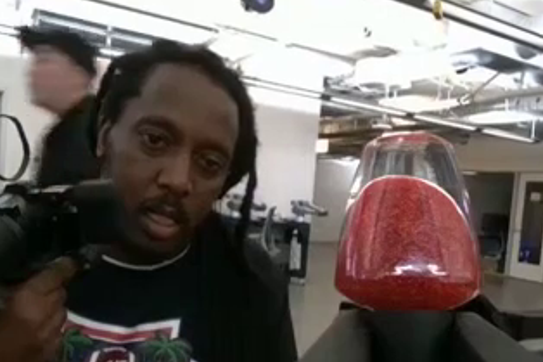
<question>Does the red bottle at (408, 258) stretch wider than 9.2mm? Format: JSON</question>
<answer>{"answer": true}</answer>
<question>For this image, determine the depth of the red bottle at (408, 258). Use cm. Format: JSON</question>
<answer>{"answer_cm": 9.2}</answer>
